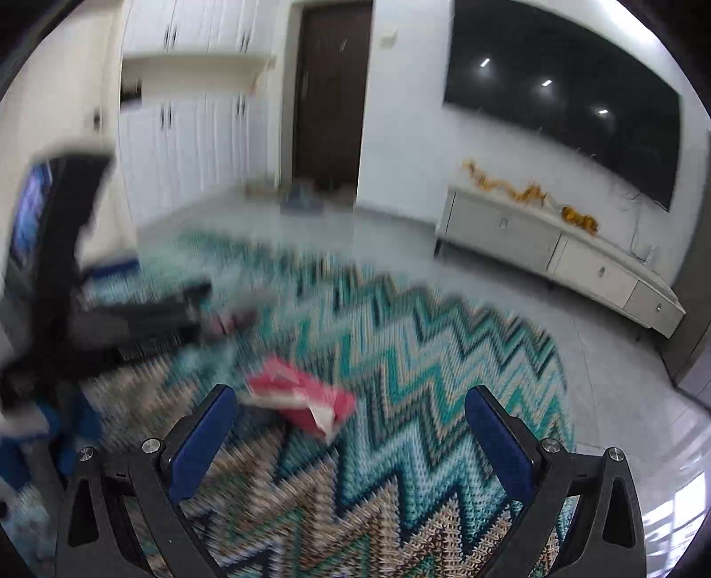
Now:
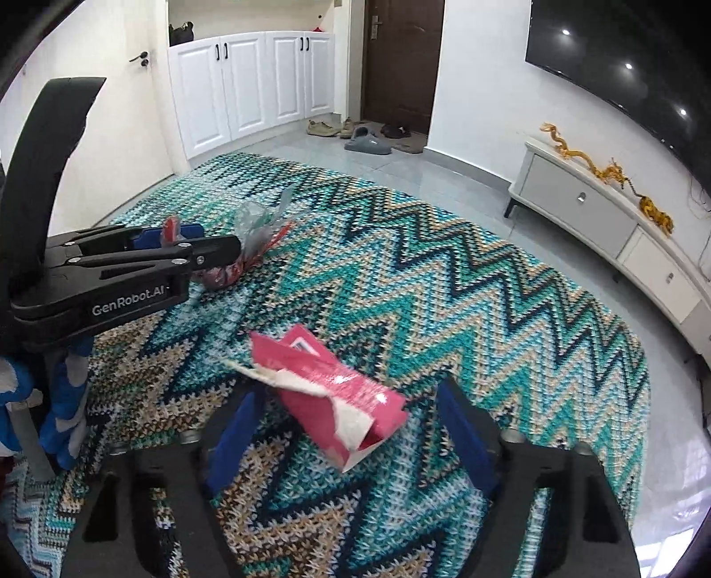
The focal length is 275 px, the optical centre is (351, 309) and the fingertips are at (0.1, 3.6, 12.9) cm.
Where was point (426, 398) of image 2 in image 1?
[368, 392]
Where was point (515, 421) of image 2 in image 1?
[433, 398]
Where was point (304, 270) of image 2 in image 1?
[273, 326]
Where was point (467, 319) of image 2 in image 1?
[389, 342]
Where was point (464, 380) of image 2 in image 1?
[391, 379]
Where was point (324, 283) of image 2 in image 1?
[289, 333]
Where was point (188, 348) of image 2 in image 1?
[199, 383]
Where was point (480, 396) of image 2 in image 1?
[404, 386]
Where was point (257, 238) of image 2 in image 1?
[238, 304]
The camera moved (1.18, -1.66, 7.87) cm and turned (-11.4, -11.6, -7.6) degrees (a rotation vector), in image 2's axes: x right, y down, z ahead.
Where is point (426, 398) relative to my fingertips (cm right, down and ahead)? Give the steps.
Match in image 1: (368, 392)
Lens distortion: small
Without the rotation = (368, 392) rotated by (11.4, 11.6, 7.6) degrees = (416, 342)
Shift in y = 342 - 398 = -56 px
Pixels from centre = 342 - 309 = 33 px
Depth = (focal length * move down - pixels from centre * move ahead) / shift = (275 * (-1.66) - 33 * 7.87) / (-56) = (-456.5 - 259.71) / (-56) = -716.21 / (-56) = 12.8 cm
Right of the camera ≈ 3.8 cm
Down from the camera ≈ 4.4 cm
From the fingertips = (right, down, depth) - fingertips = (3.8, 4.4, 12.8) - (0.1, 3.6, 12.9) = (3.7, 0.8, -0.1) cm
Between the fingers? maybe
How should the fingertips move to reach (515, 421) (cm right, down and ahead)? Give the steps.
Match in image 1: (433, 398)
Lens distortion: too large to triangulate
Depth ≈ 11.2 cm
Right of the camera ≈ 8.3 cm
Down from the camera ≈ 5.7 cm
From the fingertips = (right, down, depth) - fingertips = (8.3, 5.7, 11.2) - (0.1, 3.6, 12.9) = (8.2, 2.1, -1.7) cm
Between the fingers? no
